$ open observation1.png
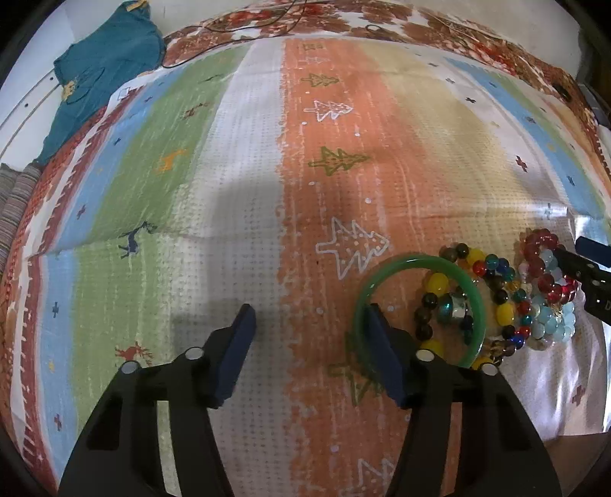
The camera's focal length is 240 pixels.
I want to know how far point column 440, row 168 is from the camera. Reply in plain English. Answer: Around 14.8 cm.
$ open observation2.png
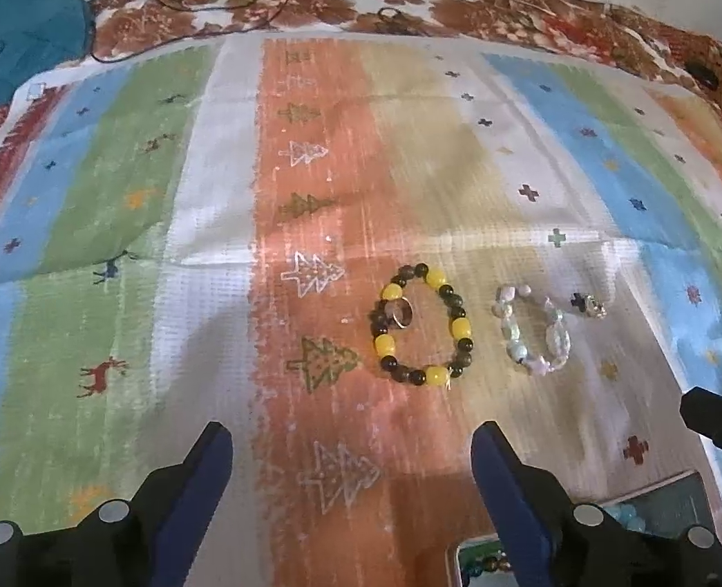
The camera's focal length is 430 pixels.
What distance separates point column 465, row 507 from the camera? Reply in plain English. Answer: 20.1 cm, roughly.
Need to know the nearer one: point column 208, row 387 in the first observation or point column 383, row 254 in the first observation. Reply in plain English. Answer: Point column 208, row 387 in the first observation is nearer the lens.
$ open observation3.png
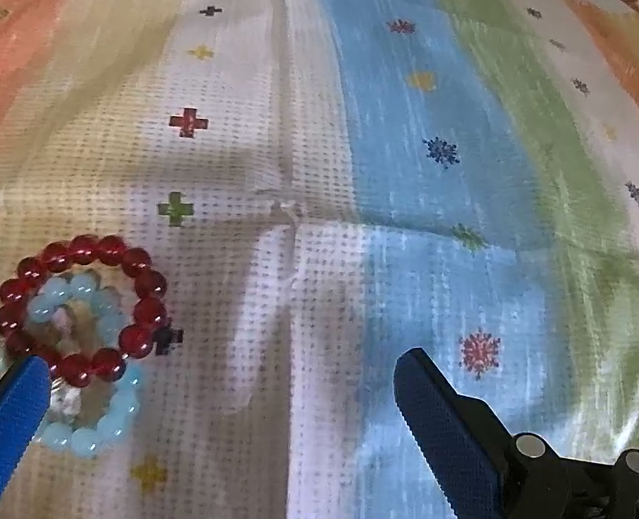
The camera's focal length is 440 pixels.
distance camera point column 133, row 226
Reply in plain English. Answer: Roughly 18.1 cm.
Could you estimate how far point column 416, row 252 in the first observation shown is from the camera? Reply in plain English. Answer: Looks like 12.6 cm.
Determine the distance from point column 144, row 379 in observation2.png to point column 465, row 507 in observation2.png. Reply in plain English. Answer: I get 19.7 cm.
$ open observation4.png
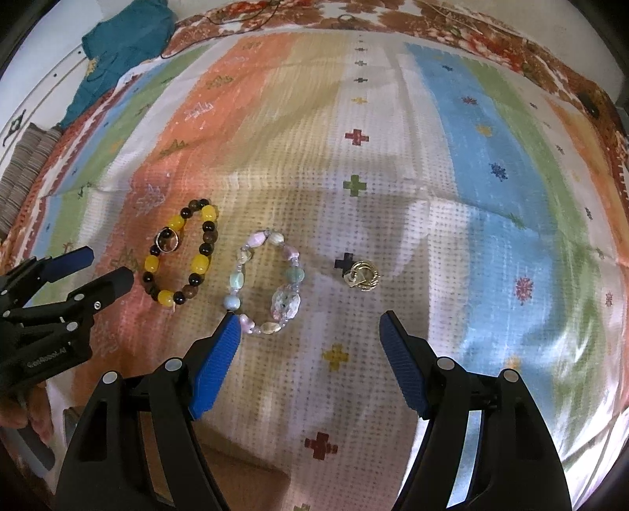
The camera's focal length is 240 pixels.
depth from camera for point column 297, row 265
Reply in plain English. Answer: Close to 15.1 cm.
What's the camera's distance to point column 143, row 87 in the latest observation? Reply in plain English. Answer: Somewhere near 30.9 cm.
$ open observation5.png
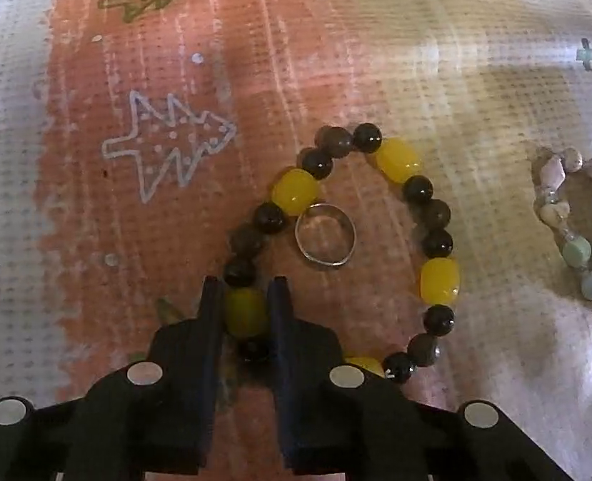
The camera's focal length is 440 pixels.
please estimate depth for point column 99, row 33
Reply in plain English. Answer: It's 13.1 cm away.
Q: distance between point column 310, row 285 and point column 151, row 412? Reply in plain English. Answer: 6.4 cm
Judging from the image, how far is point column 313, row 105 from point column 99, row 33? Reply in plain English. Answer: Estimated: 8.1 cm.
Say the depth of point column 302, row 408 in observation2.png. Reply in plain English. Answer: I'd estimate 22.5 cm.
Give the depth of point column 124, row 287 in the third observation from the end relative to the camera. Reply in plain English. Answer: Its depth is about 17.0 cm.
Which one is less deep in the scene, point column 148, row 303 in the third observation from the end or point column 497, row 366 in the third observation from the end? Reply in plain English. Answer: The nearer one is point column 148, row 303 in the third observation from the end.
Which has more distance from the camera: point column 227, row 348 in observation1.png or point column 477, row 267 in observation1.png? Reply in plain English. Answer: Point column 477, row 267 in observation1.png, by depth.
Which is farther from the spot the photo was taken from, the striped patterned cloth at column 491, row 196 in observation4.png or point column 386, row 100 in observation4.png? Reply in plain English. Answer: Point column 386, row 100 in observation4.png, it's more distant.
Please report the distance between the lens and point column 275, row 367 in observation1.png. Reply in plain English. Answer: It's 10.2 cm away.
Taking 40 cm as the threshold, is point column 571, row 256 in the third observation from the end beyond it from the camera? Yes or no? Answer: no
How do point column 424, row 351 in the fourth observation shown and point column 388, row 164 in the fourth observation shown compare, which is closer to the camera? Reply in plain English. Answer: That's point column 424, row 351 in the fourth observation shown.
